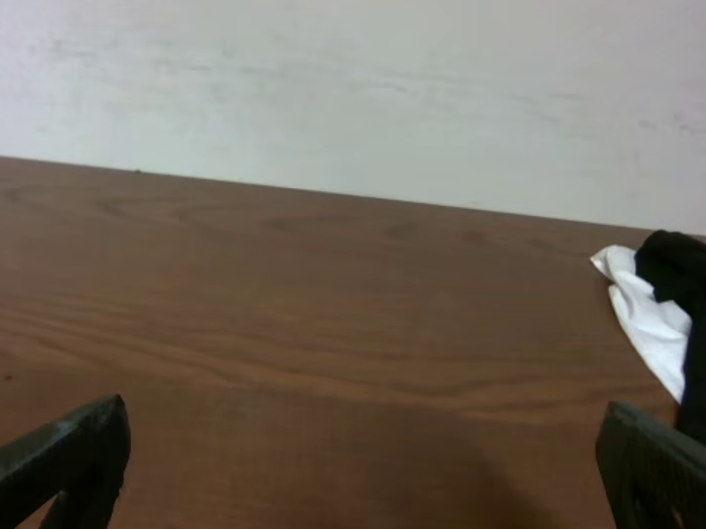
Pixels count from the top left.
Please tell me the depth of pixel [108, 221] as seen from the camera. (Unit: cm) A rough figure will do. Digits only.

50

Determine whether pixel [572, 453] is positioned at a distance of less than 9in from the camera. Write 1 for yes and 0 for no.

0

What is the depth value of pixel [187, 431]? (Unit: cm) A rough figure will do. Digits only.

29

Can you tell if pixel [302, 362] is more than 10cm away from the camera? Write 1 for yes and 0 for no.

1

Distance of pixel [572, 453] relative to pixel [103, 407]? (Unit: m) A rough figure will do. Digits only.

0.29

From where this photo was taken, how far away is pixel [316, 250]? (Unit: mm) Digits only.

481

